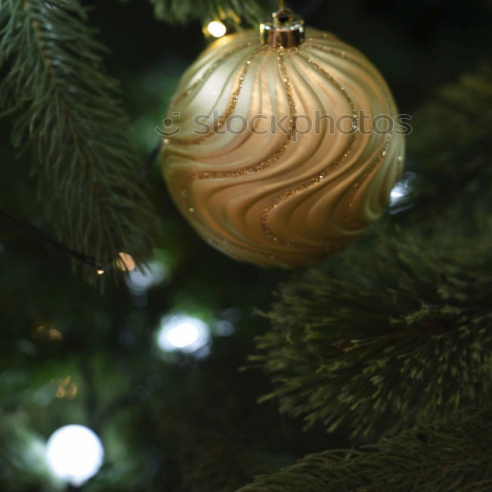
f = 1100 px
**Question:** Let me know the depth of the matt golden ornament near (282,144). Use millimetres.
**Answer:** 373

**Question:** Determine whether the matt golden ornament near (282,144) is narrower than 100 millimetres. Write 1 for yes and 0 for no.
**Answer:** 1

